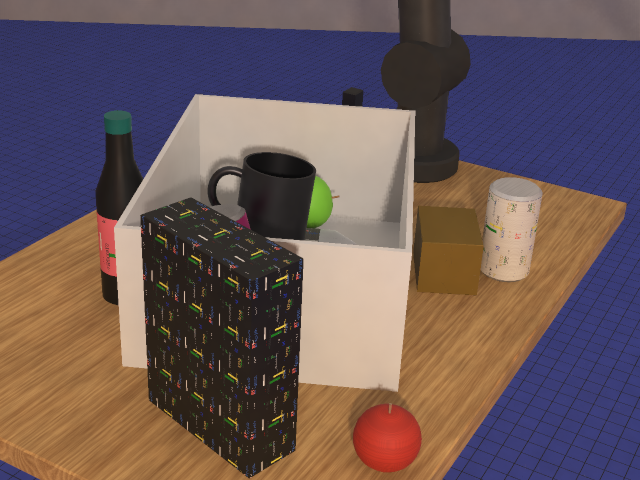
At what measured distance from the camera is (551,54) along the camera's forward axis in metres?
4.48

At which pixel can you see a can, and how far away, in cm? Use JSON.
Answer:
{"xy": [510, 229], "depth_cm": 122.9}

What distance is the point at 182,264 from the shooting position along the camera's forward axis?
891 mm

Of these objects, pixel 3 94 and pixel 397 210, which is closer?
pixel 397 210

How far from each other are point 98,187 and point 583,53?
12.400 ft

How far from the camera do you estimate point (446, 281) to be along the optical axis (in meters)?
1.23

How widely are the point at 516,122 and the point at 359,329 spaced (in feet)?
9.25

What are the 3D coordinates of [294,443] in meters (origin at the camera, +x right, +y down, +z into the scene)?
(-0.025, 0.197, 0.954)

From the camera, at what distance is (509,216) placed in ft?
4.01

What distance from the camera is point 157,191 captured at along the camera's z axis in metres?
1.14

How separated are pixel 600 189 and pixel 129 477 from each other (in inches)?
100.60

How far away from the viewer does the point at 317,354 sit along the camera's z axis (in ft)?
3.41

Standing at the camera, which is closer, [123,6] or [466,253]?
[466,253]

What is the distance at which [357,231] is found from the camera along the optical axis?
136.8 cm

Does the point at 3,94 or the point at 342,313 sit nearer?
the point at 342,313

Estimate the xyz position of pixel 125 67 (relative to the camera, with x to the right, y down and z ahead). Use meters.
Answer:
(-0.801, -0.711, 4.055)

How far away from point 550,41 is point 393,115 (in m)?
3.57

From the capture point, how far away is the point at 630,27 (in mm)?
4712

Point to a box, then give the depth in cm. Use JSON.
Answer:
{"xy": [222, 332], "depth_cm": 87.8}
